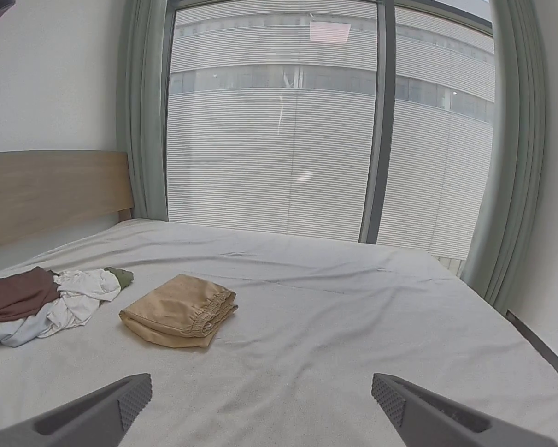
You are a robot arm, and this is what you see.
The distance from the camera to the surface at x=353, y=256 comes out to 1.12 meters.
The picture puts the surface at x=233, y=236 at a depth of 1.30 meters.
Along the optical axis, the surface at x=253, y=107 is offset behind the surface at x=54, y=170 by 0.59 meters.
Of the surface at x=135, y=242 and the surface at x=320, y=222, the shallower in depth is the surface at x=135, y=242.
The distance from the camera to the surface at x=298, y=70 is 1.41 meters.
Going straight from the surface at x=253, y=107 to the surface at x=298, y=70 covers 0.37 meters.
